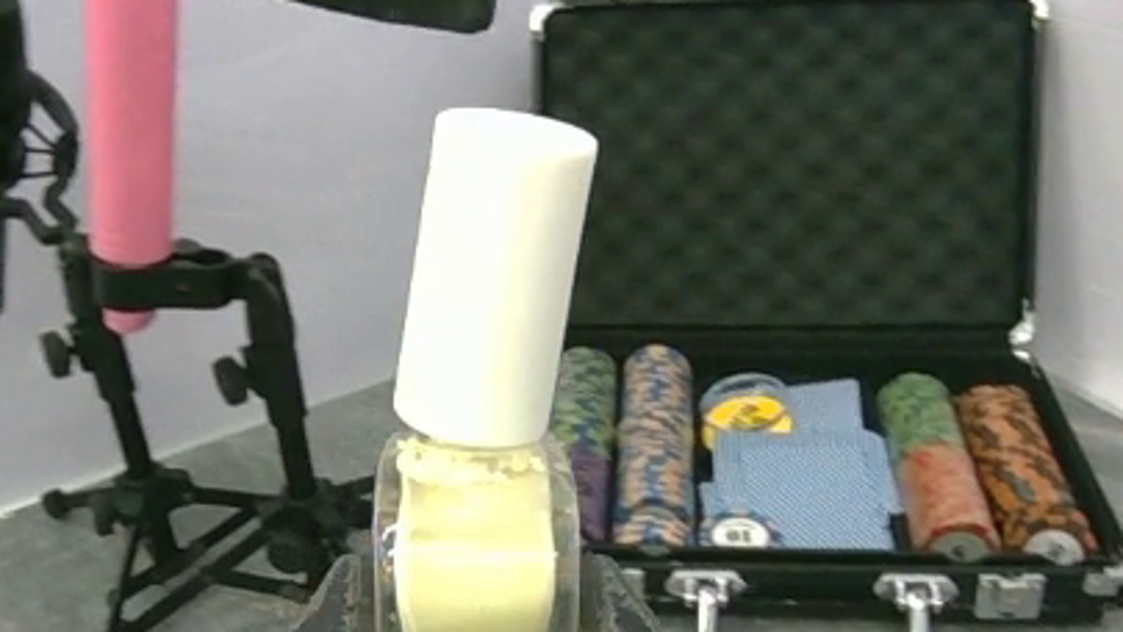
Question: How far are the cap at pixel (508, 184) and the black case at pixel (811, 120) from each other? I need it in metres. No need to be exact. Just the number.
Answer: 0.66

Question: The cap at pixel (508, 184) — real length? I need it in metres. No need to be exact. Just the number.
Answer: 0.03

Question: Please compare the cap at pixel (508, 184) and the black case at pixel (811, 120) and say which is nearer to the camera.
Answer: cap

